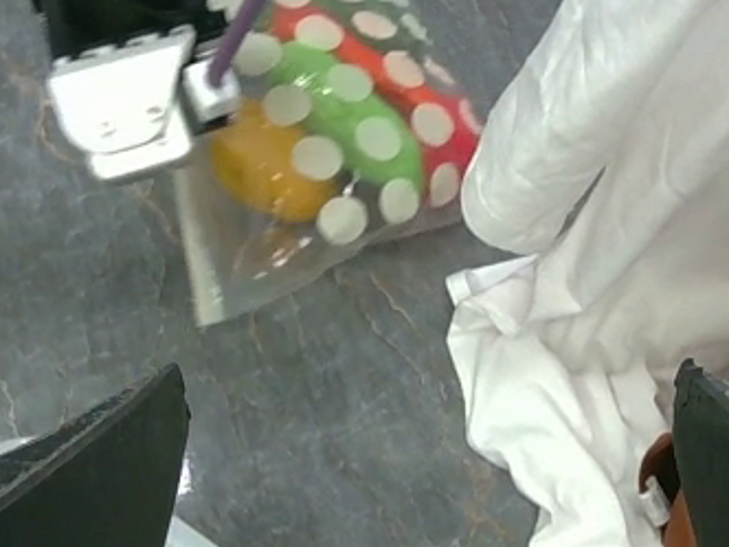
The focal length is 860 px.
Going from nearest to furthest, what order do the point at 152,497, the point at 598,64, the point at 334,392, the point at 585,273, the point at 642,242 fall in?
the point at 152,497, the point at 598,64, the point at 642,242, the point at 585,273, the point at 334,392

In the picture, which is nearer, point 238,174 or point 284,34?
point 238,174

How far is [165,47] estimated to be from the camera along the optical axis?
0.375 meters

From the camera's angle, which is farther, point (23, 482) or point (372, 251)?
point (372, 251)

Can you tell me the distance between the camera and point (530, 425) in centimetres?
54.3

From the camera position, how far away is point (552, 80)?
384mm

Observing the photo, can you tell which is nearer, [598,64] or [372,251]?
[598,64]

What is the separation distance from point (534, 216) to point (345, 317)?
0.615 feet

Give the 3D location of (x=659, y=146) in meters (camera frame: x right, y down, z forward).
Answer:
(0.142, -0.061, 0.400)

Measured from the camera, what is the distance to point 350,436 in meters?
0.542

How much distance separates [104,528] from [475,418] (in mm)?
455

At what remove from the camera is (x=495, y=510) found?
0.537 metres

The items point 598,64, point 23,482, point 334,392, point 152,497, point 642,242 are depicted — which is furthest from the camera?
point 334,392

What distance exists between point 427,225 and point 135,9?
259 mm

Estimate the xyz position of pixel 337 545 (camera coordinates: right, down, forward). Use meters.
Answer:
(-0.016, 0.161, 0.511)

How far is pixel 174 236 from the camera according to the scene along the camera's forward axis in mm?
581

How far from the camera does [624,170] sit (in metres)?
0.428

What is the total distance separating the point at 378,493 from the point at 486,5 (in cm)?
43.1

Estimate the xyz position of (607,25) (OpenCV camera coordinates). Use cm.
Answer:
(10.1, -10.3, 34.8)

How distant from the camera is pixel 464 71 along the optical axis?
2.281ft

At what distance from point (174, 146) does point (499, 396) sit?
29.3 cm

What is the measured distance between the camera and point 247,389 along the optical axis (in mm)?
543

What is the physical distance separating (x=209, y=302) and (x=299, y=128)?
0.388 ft
